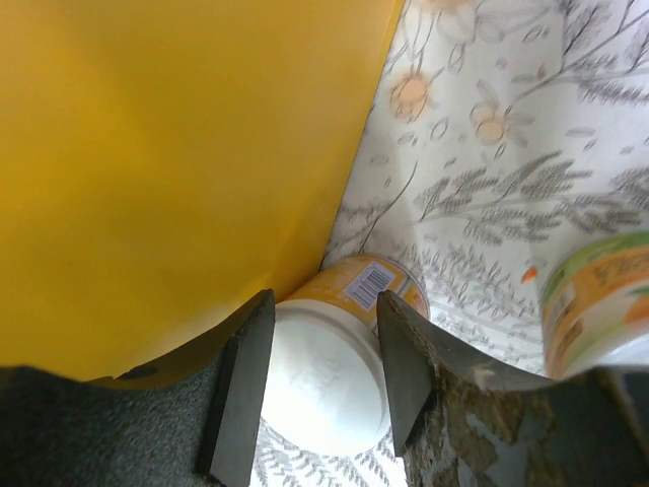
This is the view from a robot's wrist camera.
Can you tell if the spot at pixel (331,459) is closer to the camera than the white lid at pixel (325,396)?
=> nope
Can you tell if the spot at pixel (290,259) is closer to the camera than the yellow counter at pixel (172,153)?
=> nope
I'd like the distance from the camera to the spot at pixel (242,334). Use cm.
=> about 10.0 centimetres
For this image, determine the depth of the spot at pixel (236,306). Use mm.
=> about 145 millimetres
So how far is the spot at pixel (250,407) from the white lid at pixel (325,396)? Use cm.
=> about 5.4 centimetres
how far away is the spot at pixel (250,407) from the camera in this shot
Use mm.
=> about 103 millimetres
